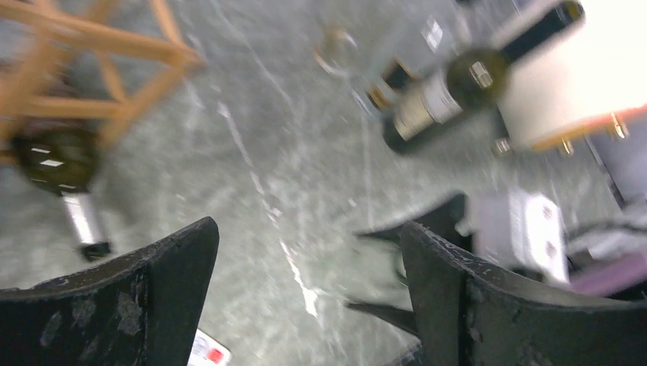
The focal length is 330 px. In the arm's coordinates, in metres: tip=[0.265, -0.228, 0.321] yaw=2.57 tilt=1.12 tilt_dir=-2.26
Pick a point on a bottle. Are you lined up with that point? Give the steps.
Bottle: pixel (464, 87)
Spot straight below the gripper: (262, 246)
Gap right in the image ~ 0.187 m
Gap up in the image ~ 0.161 m
Image right, in the arm's axes = (cos(yaw), sin(yaw)) = (cos(2.57), sin(2.57)) = (-0.841, 0.541)
Image up, in the arm's axes = (-sin(yaw), cos(yaw)) = (-0.541, -0.841)
Move = gap right * image right + gap up * image up = 0.187 * (-0.841, 0.541) + 0.161 * (-0.541, -0.841) = (-0.244, -0.034) m
New position = tip + move = (0.265, -0.228) + (-0.244, -0.034) = (0.021, -0.262) m
Length of the move = sqrt((-0.244)**2 + (-0.034)**2) = 0.246 m
Lined up (within 0.02 m)? 0.246 >= 0.02, so no
